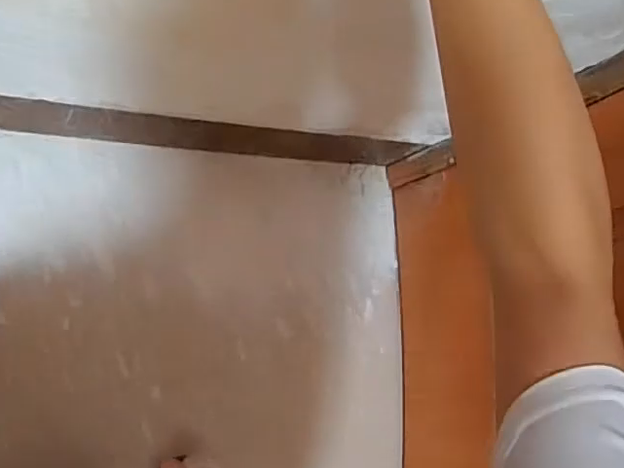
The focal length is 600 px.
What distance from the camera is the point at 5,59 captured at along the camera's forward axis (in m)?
0.46

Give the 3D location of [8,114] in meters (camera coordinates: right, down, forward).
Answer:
(-0.325, -0.121, 0.574)

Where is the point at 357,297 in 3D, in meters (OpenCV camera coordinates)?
(0.065, 0.089, 0.828)

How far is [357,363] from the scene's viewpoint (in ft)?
2.69

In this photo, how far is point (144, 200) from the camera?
687 mm

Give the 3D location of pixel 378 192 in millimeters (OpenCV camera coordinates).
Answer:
(97, -57, 871)

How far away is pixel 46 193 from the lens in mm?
622

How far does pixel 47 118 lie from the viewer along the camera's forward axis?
0.59m

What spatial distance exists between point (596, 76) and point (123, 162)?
548mm

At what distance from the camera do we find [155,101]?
0.59 m

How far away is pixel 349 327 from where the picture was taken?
2.673ft

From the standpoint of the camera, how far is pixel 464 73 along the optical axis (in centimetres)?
22.7

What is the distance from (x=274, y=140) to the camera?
0.72m
